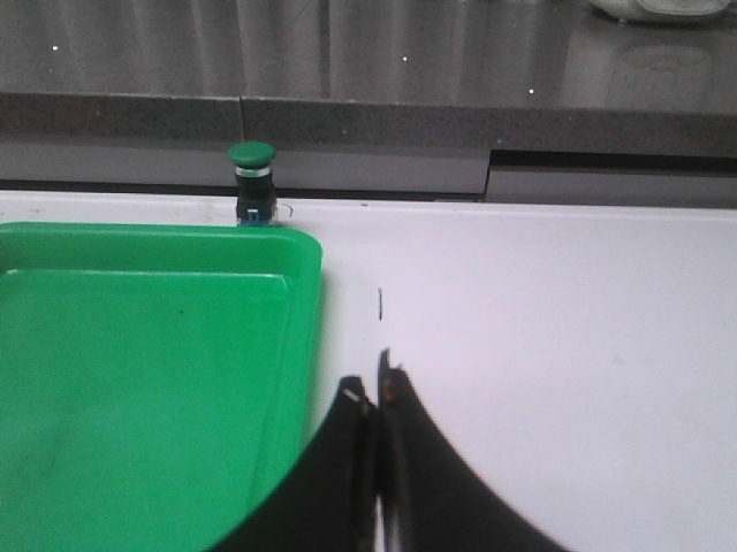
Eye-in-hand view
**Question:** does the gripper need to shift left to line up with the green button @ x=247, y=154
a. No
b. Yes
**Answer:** b.

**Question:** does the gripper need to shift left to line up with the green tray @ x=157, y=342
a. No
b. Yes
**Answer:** b.

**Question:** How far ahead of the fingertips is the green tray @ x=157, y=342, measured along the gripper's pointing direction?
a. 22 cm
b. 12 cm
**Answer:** a.

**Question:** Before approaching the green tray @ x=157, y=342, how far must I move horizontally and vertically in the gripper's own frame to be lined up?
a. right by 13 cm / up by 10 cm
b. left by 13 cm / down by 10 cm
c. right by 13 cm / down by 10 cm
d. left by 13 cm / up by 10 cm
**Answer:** b.

